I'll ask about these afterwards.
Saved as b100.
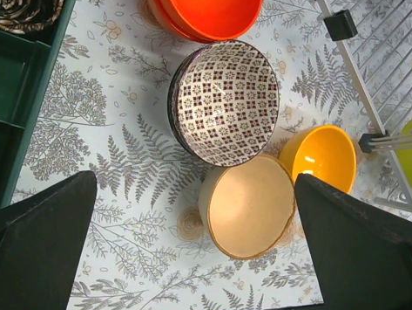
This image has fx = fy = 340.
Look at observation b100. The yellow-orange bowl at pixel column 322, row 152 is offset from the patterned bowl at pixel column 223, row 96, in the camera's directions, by 13 cm to the right, 6 cm down and 8 cm forward.
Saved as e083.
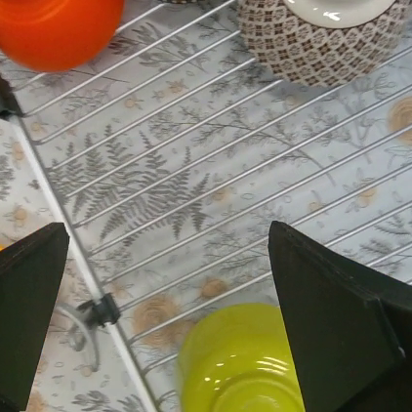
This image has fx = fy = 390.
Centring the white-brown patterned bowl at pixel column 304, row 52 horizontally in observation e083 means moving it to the left.
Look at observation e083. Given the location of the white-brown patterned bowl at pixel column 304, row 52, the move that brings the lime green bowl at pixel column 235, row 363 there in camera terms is 5 cm to the right, 19 cm up and 1 cm forward.
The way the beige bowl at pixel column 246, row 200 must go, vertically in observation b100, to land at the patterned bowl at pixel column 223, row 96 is up.
